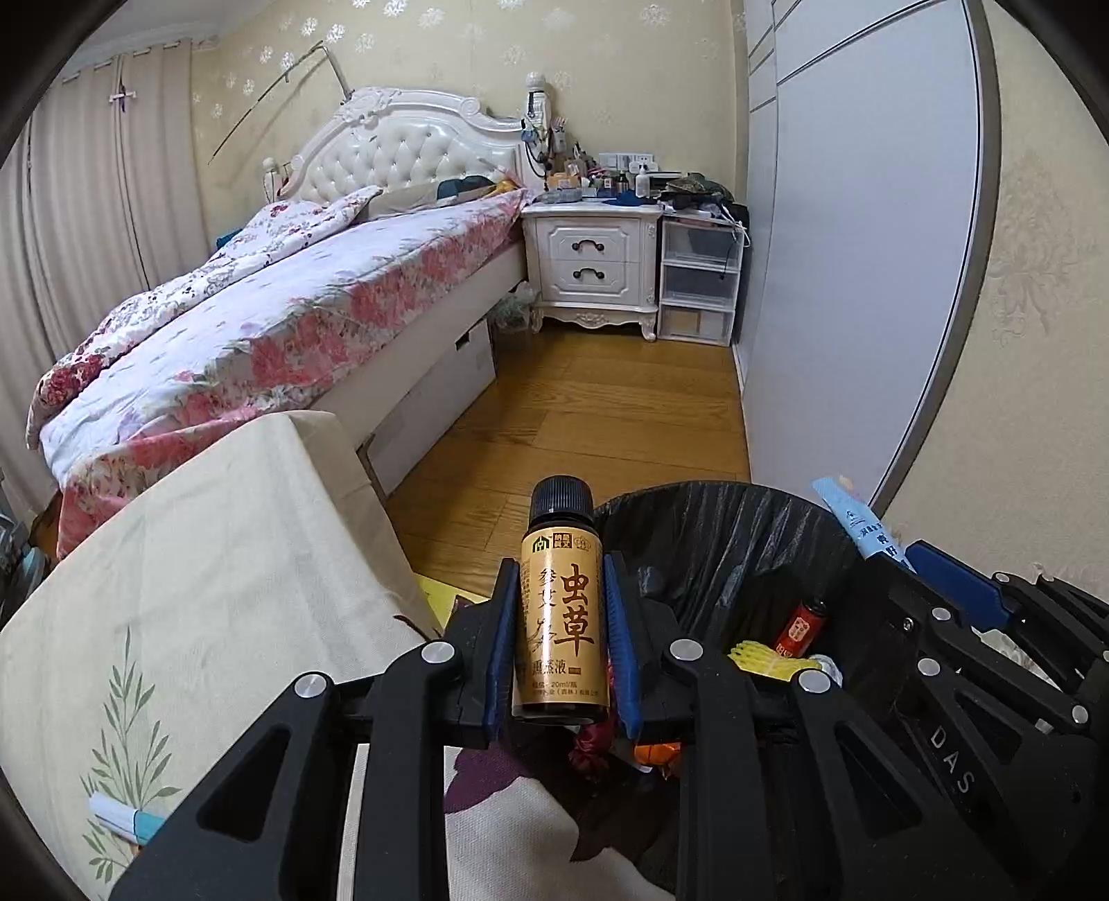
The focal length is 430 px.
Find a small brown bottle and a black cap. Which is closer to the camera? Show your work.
Small brown bottle: at (560, 646), depth ≈ 9.3 cm
Black cap: at (560, 492), depth ≈ 12.7 cm
Compare the depths: 9.3 < 12.7
Answer: small brown bottle
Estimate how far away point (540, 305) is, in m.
1.679
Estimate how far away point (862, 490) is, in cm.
41.9
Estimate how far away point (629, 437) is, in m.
1.244
